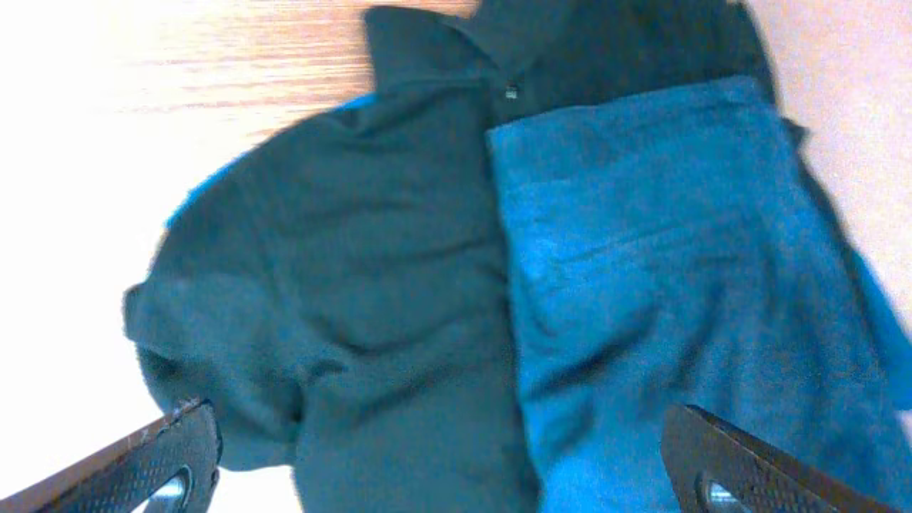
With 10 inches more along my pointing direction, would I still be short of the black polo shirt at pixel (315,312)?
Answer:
no
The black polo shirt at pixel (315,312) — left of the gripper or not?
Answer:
yes
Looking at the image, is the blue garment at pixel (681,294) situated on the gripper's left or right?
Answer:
right
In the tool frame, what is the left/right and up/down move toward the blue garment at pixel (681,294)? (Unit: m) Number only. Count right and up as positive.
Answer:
[0.141, -0.069]
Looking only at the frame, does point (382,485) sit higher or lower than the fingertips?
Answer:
lower
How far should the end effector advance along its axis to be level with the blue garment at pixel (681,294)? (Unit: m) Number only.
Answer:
0.177
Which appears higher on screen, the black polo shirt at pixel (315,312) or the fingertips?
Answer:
the black polo shirt at pixel (315,312)
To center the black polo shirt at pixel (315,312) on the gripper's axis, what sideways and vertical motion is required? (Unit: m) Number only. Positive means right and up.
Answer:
[-0.072, -0.056]
